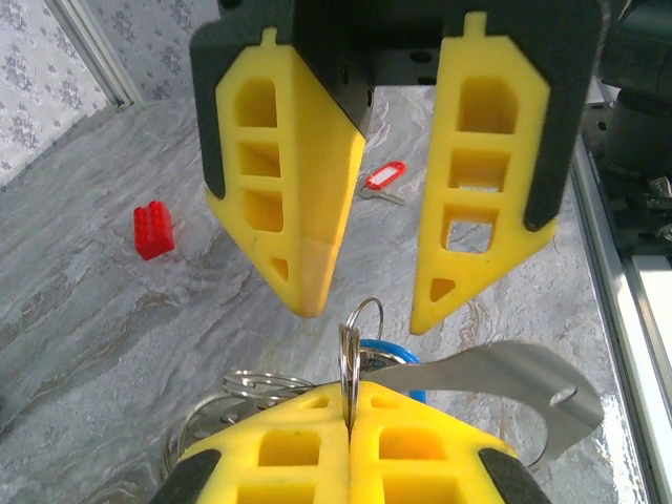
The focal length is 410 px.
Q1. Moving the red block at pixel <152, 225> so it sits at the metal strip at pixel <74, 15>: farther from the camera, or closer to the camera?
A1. farther

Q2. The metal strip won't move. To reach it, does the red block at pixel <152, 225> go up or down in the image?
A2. up

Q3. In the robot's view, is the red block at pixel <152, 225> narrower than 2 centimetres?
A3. no

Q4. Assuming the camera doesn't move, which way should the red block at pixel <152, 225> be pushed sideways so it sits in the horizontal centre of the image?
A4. right

